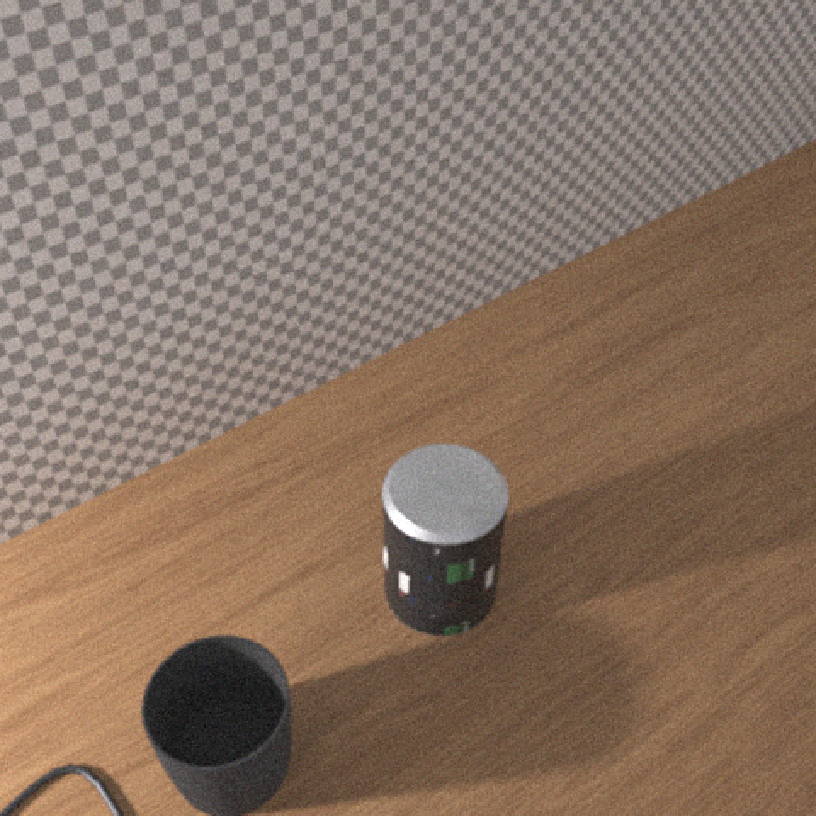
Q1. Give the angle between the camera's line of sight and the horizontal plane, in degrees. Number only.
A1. 48

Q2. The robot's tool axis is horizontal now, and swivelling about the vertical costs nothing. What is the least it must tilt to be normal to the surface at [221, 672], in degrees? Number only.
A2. 4

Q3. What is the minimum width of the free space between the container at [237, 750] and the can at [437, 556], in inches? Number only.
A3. 3.7

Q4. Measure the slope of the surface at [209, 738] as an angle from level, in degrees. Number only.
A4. 0

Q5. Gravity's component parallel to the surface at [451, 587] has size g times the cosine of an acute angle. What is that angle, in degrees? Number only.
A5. 0

